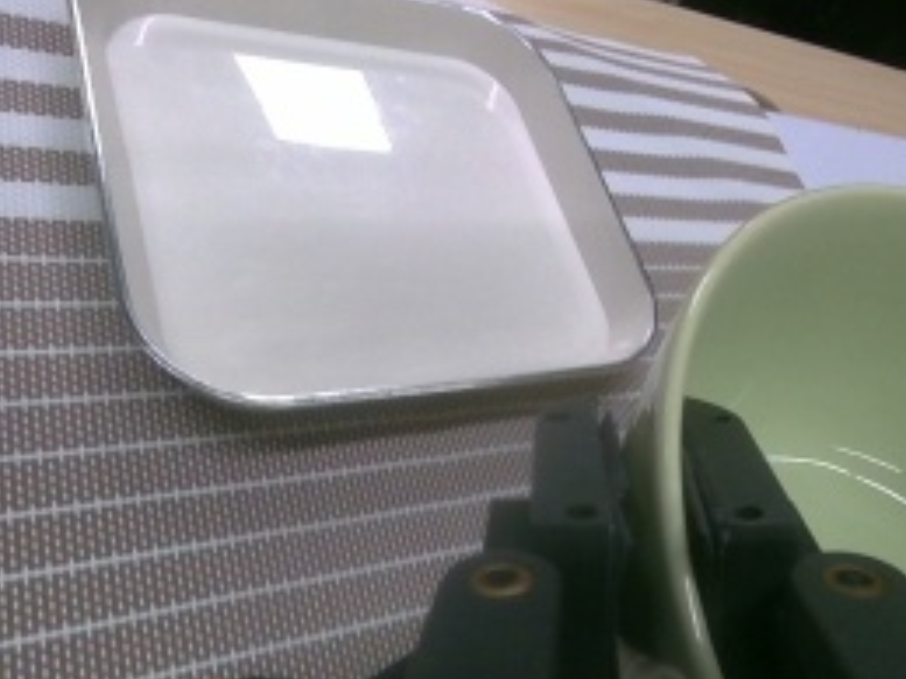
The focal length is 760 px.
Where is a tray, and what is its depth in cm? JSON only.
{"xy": [372, 246], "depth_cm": 22.6}
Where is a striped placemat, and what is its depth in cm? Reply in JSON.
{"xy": [110, 544], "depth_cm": 15.8}
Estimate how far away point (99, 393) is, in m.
0.171
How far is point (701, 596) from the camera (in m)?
0.078
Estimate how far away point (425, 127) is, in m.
0.260
